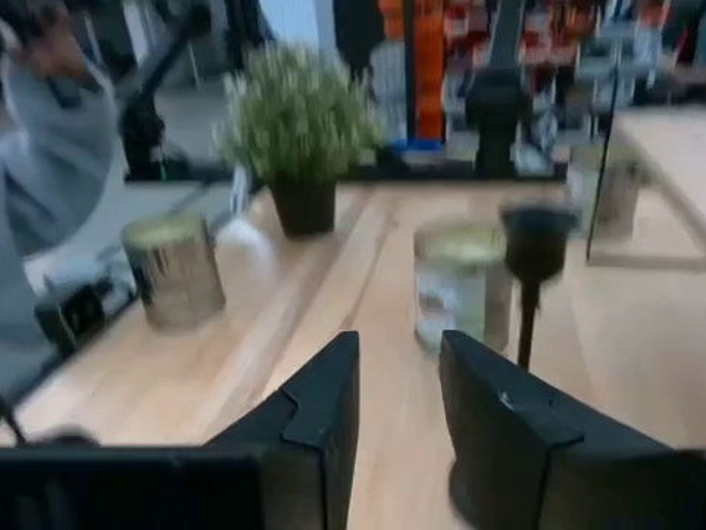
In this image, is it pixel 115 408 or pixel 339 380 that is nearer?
pixel 339 380

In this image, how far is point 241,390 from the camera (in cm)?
36.2

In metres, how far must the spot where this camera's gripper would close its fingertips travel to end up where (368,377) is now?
0.264

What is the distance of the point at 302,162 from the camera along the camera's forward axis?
1.663ft

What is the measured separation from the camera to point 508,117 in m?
0.671

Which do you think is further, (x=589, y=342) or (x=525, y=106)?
(x=525, y=106)

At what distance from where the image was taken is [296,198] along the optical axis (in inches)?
21.76

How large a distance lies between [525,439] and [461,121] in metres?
2.310

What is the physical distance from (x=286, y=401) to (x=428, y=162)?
72.1cm

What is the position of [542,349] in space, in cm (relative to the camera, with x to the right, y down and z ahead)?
(15.0, 6.7, 37.7)

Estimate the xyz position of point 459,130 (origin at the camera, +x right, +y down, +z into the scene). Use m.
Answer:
(0.504, -0.636, 2.255)

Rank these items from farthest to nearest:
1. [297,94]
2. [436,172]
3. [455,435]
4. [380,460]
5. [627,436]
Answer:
[436,172]
[297,94]
[380,460]
[455,435]
[627,436]

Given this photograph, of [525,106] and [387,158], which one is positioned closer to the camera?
[525,106]

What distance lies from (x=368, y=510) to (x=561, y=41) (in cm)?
223.9

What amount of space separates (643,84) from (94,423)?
2353 millimetres

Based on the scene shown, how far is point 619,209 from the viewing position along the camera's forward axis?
51.4cm

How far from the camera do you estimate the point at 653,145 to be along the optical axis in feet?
1.102

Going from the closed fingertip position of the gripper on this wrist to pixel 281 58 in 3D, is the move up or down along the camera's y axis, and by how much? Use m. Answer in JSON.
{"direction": "up", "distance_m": 0.241}

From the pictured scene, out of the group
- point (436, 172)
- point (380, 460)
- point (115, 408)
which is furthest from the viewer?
point (436, 172)

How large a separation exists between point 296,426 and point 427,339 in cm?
32.4

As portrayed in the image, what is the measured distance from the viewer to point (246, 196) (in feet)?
2.370

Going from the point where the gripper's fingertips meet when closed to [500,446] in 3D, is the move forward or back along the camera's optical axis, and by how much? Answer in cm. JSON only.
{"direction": "back", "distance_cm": 3.8}

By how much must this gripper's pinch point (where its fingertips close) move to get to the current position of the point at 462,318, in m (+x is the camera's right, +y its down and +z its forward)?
(0.071, 0.020, 0.241)

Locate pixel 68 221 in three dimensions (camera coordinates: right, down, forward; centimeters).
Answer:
(-30.6, -4.7, 50.6)

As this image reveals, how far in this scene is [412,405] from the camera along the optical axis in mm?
335

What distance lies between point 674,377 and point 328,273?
0.320 metres

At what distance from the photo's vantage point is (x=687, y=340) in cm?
37.2
